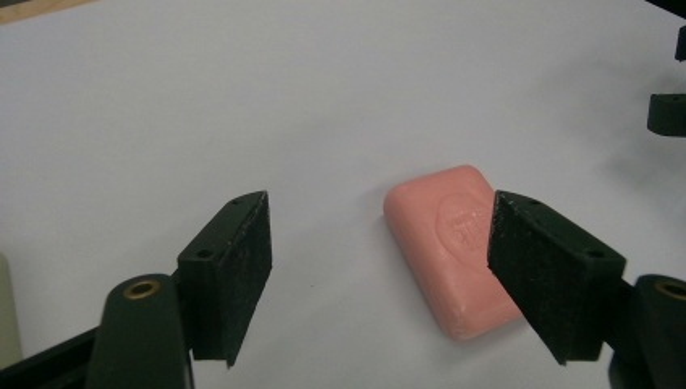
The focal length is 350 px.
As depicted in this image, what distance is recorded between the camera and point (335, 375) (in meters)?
0.152

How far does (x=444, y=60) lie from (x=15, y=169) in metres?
0.290

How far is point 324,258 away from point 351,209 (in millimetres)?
32

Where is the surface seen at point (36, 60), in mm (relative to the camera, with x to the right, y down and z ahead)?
(-220, -96, 250)

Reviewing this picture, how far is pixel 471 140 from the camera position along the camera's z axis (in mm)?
229

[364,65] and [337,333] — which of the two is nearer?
[337,333]

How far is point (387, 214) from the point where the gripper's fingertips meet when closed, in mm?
66

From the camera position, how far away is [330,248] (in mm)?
184

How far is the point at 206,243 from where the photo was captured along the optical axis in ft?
0.240

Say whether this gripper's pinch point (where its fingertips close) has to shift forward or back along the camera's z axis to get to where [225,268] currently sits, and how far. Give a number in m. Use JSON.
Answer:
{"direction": "back", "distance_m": 0.043}

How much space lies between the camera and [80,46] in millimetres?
261

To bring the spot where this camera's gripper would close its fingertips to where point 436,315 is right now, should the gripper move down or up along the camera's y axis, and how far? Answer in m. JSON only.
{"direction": "down", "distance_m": 0.046}

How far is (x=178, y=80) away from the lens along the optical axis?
0.808 feet

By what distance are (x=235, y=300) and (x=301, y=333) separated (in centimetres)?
9.5

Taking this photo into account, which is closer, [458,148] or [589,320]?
[589,320]

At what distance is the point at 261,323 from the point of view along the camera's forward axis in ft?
0.533

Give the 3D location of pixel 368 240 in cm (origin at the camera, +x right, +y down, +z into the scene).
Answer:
(1.3, 2.4, 18.7)

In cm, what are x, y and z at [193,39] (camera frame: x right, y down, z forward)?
(-11.6, -12.0, 27.1)

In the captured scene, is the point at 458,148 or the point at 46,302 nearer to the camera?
the point at 46,302

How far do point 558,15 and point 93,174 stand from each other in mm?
386

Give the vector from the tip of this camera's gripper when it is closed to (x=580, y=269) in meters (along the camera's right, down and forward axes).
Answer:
(0.036, 0.007, -0.046)

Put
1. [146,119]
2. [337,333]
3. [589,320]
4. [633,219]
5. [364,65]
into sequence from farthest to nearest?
[364,65], [146,119], [633,219], [337,333], [589,320]

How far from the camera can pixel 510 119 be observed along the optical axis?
0.789 ft

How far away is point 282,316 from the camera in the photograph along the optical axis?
0.539 feet

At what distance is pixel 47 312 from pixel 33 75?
0.177 meters

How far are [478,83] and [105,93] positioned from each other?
0.262 metres

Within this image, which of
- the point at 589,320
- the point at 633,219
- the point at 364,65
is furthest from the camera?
the point at 364,65
